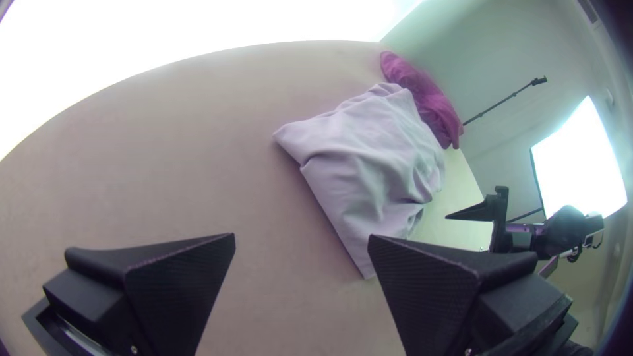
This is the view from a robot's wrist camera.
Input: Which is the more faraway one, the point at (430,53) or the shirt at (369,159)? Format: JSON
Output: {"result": "point at (430,53)"}
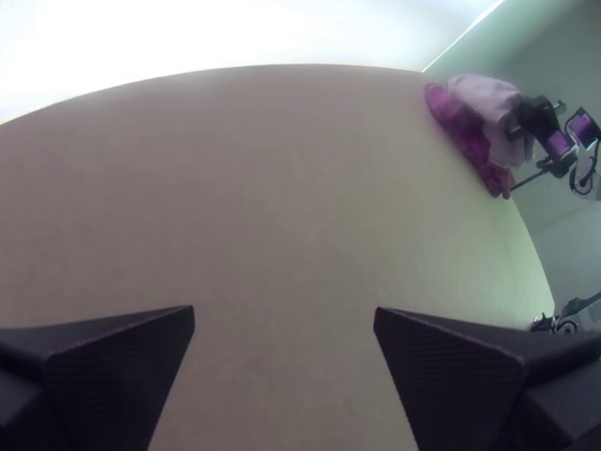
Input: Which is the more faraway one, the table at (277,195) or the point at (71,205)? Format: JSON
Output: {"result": "table at (277,195)"}
